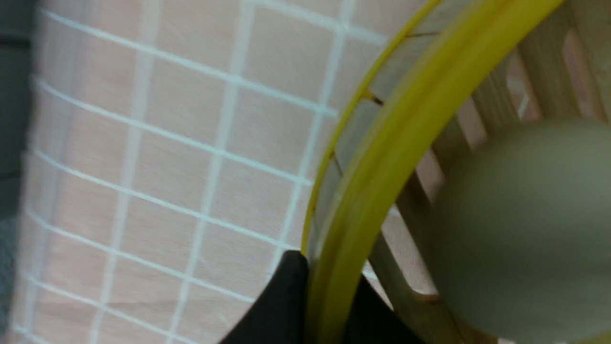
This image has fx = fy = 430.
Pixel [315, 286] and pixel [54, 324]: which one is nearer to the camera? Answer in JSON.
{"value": "pixel [315, 286]"}
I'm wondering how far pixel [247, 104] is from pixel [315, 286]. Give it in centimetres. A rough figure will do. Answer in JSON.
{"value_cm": 16}
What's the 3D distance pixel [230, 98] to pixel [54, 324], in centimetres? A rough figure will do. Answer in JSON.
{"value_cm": 18}
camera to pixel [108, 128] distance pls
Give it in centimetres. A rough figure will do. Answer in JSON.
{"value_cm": 24}
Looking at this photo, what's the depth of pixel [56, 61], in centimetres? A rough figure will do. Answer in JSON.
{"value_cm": 23}
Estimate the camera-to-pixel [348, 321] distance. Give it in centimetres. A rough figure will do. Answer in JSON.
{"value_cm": 8}
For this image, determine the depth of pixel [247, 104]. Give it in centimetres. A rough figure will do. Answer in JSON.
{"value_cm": 23}
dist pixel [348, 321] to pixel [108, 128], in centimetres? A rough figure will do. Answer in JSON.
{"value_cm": 21}
